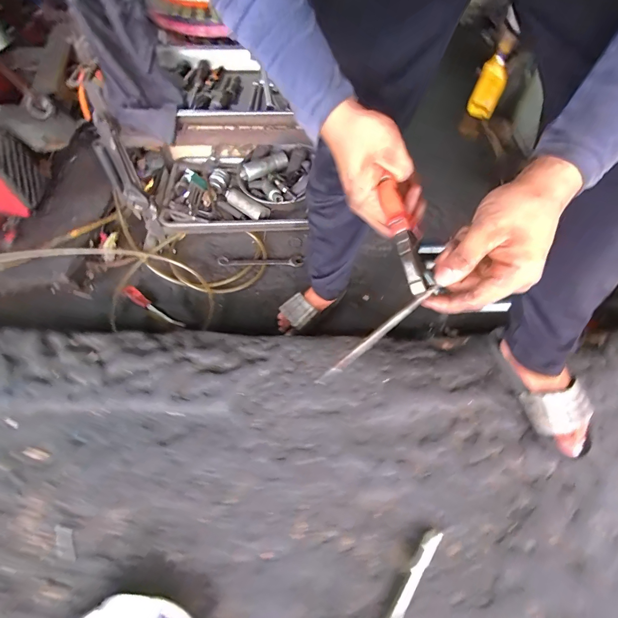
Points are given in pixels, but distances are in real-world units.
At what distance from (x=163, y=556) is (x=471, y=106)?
1992 mm

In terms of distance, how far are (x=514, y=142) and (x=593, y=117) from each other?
1.444 meters

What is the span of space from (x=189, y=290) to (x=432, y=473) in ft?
2.624

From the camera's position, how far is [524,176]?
270mm

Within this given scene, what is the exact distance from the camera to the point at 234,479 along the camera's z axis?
59.0cm

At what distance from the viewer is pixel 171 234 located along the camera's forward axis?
3.474 feet

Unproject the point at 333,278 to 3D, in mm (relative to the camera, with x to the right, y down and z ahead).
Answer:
(63, -79, 861)

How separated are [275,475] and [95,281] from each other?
2.684ft

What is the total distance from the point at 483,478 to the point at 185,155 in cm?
122.3

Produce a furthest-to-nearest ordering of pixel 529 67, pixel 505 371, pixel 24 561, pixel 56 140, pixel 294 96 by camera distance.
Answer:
pixel 529 67 > pixel 56 140 > pixel 505 371 > pixel 24 561 > pixel 294 96

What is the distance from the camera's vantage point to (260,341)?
728mm

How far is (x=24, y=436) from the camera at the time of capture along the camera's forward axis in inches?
24.12

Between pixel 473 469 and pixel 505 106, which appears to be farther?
pixel 505 106

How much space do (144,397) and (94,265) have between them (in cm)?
57.6

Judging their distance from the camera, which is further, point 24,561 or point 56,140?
point 56,140

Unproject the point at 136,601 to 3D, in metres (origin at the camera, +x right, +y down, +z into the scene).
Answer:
(-0.253, 0.429, 0.481)

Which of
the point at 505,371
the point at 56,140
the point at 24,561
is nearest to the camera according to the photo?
the point at 24,561

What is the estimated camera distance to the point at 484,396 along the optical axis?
0.667 metres

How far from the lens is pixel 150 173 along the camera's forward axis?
4.022ft

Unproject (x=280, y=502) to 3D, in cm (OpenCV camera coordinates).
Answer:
(-5.0, 34.0, 57.9)

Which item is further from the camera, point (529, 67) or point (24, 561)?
point (529, 67)

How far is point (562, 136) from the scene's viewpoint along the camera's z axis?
0.275 meters

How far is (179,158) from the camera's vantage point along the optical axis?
3.634ft
